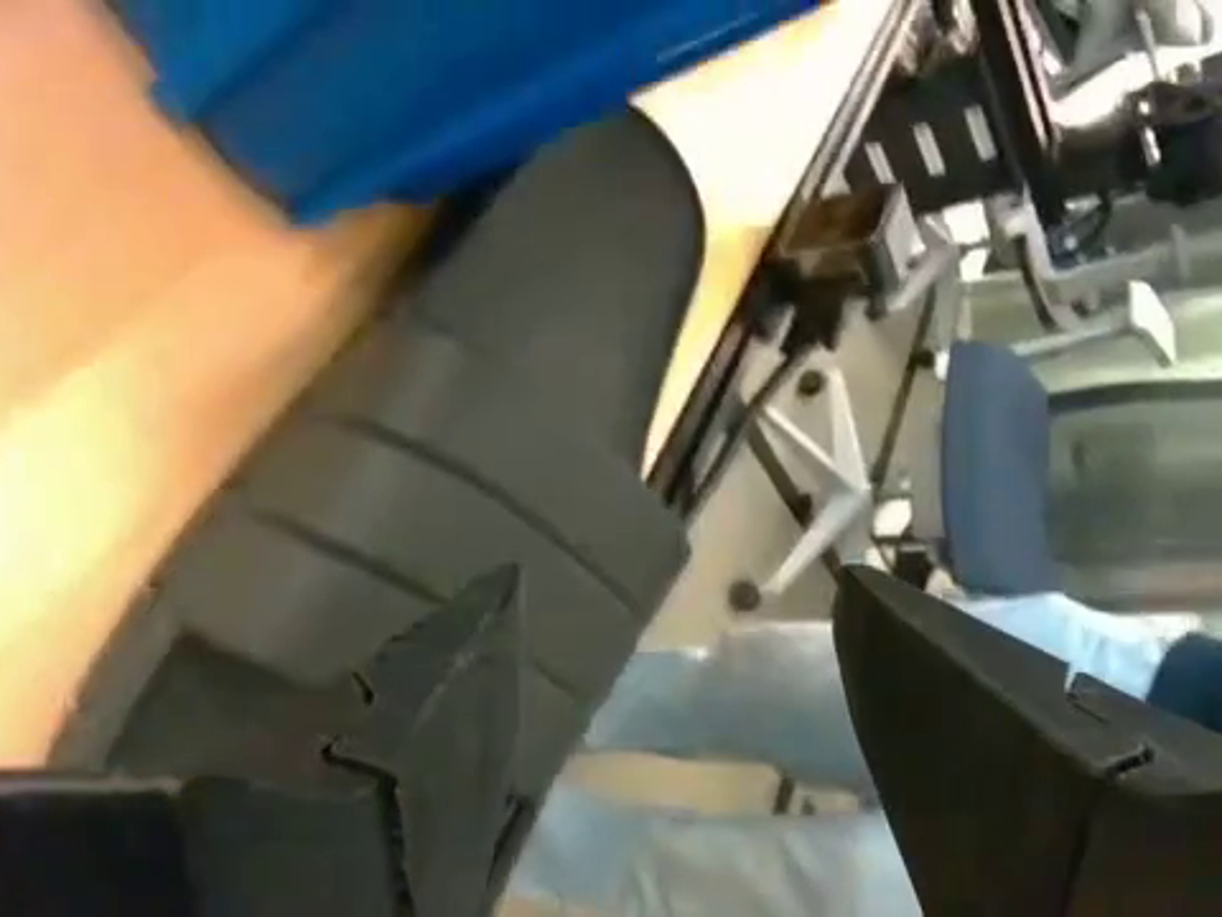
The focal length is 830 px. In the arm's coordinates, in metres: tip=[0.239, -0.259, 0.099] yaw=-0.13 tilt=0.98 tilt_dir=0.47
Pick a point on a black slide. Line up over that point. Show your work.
Black slide: pixel (444, 472)
Going straight down, the gripper lands at: (381, 602)
Error right in the picture: about 0.012 m
Error up in the picture: about 0.026 m
Picture right, in the arm's axes = (cos(yaw), sin(yaw)) = (cos(-0.13), sin(-0.13)) = (0.992, -0.130)
Picture up, in the arm's axes = (-sin(yaw), cos(yaw)) = (0.130, 0.992)
Move = error right * picture right + error up * picture up = 0.012 * (0.992, -0.130) + 0.026 * (0.130, 0.992) = (0.015, 0.024) m
Target = tip + move = (0.239, -0.259) + (0.015, 0.024) = (0.254, -0.235) m
Distance to move = sqrt(0.015^2 + 0.024^2) = 0.028 m
Lined up before the move (within 0.02 m)? 0.028 >= 0.02, so no
